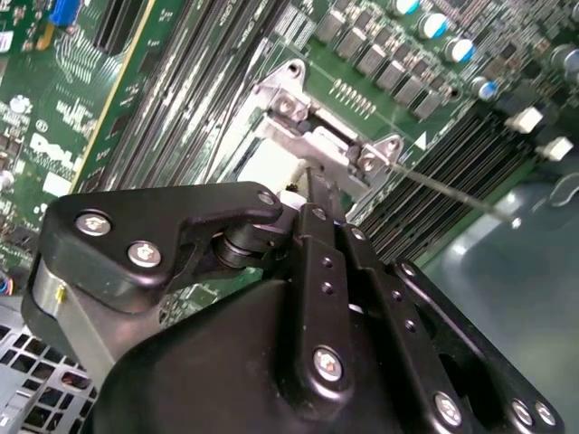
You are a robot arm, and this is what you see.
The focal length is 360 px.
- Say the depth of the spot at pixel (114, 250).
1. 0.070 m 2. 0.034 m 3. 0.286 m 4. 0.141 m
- 1
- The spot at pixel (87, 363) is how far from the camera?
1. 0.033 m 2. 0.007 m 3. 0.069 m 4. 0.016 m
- 3
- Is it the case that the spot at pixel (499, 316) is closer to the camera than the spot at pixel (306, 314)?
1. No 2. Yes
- 1
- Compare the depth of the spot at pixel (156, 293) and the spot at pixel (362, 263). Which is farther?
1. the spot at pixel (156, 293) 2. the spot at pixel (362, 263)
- 2
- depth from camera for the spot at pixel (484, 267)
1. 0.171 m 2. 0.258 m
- 1
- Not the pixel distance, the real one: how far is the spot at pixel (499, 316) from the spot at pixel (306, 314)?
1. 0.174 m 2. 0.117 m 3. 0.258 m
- 2
